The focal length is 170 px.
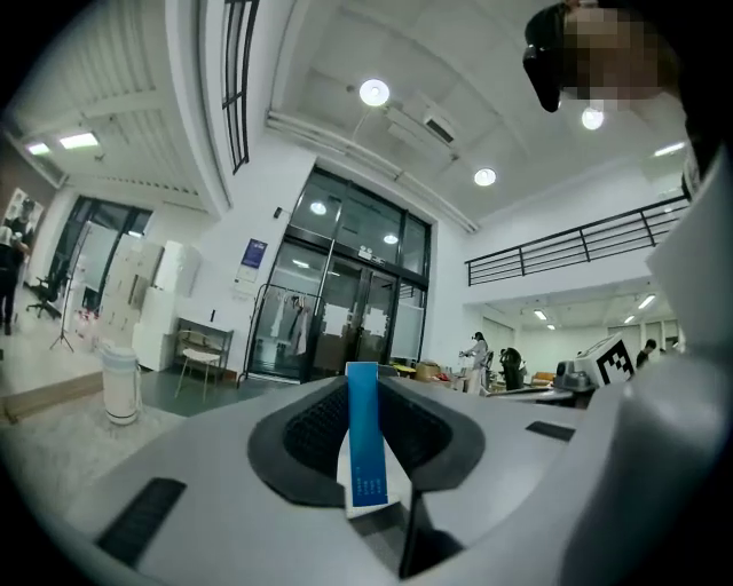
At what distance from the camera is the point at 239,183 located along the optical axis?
232.5 centimetres

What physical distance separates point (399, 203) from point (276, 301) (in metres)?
3.697

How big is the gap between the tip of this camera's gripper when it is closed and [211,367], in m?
2.697

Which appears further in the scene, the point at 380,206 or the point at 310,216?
the point at 380,206

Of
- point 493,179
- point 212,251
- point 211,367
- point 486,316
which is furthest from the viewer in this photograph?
point 486,316

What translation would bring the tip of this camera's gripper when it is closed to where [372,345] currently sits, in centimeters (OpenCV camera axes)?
(19.4, 96.1, 321.7)

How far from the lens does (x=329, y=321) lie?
302.9 cm

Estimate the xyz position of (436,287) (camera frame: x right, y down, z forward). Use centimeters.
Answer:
(177.4, -14.5, 392.6)

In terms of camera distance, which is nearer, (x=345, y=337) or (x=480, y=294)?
(x=345, y=337)

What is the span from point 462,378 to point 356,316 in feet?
8.286

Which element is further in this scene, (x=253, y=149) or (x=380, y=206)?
(x=380, y=206)

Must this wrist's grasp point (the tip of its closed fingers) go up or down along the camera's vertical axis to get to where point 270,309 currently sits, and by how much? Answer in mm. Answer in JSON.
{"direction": "down", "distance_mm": 209}

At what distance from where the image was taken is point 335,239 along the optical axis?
3286 millimetres

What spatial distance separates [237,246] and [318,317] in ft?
5.763

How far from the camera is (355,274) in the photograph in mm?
3395

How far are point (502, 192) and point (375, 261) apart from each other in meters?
4.113

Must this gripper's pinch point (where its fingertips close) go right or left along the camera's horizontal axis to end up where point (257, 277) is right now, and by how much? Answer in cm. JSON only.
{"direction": "left", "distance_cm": 157.9}

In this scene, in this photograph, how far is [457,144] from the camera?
293.2 cm

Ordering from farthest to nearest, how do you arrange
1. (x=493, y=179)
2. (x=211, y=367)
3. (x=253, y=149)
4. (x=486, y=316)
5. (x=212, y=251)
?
(x=486, y=316), (x=493, y=179), (x=253, y=149), (x=212, y=251), (x=211, y=367)

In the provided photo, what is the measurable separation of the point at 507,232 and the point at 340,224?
429.3 cm

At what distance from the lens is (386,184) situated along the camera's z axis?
372.8cm

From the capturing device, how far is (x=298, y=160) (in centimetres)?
286.9

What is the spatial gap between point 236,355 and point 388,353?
8.910 feet

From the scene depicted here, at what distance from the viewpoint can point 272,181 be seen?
8.522 feet

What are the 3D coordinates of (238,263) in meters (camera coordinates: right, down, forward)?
(-1.842, -0.450, 2.237)

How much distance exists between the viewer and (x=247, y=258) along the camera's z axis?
7.569ft

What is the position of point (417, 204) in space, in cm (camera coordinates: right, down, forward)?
(143.1, -234.3, 409.7)
